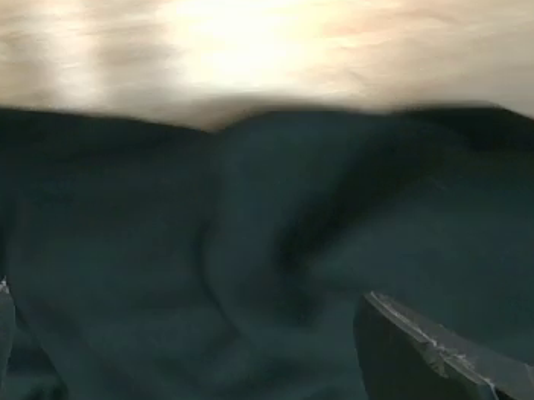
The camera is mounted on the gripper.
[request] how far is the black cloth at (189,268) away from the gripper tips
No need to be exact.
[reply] 11 cm in a straight line.
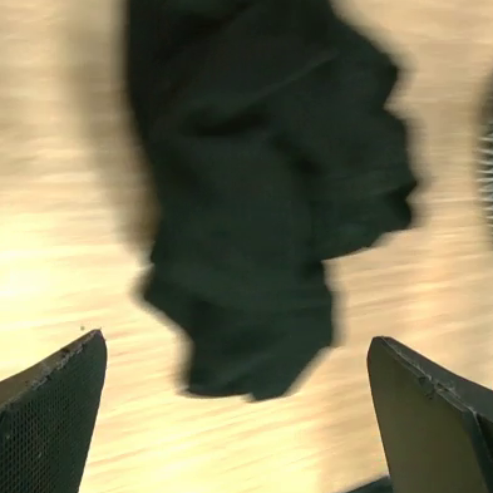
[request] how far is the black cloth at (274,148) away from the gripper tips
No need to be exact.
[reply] 15 cm in a straight line.
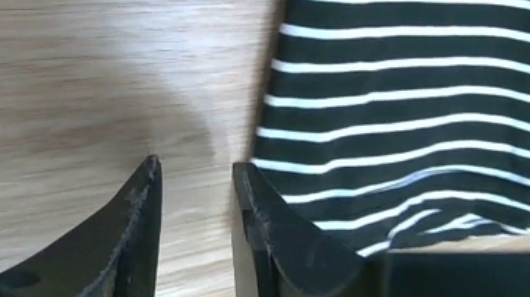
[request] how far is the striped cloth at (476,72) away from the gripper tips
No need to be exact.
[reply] 10 cm in a straight line.
